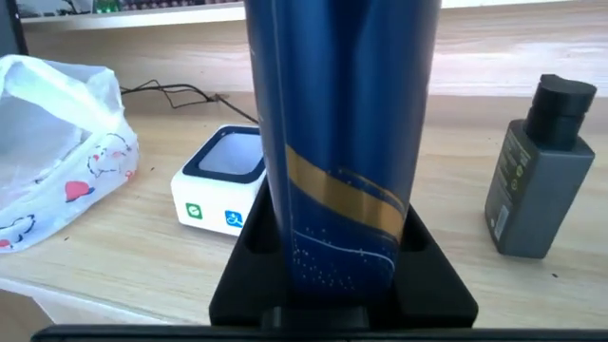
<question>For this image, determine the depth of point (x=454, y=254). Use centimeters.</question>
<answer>Roughly 27.2 cm from the viewpoint.</answer>
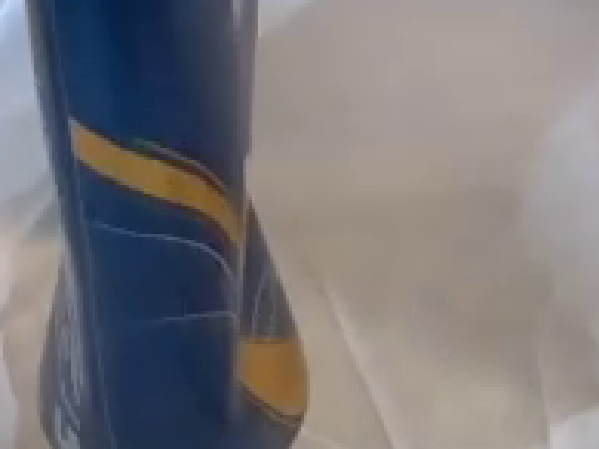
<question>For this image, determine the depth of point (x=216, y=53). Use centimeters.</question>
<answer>Roughly 10.6 cm from the viewpoint.</answer>
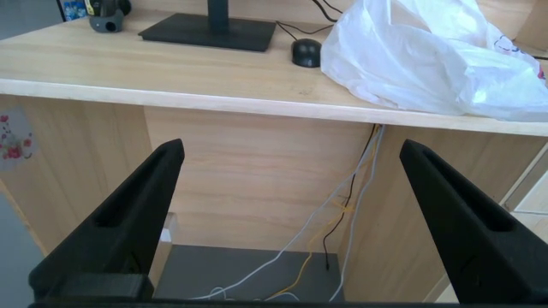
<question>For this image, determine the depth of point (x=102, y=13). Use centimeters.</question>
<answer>Roughly 51.5 cm from the viewpoint.</answer>
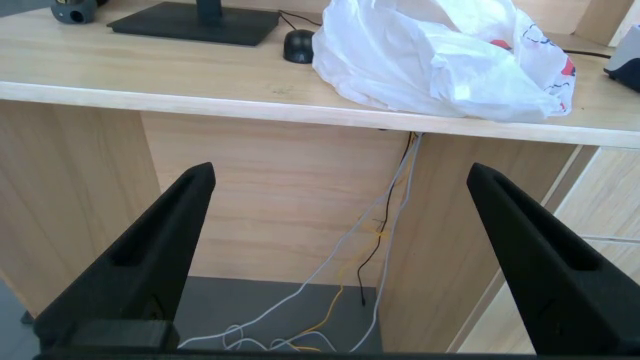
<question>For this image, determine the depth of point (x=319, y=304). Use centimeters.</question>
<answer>Roughly 116.4 cm from the viewpoint.</answer>
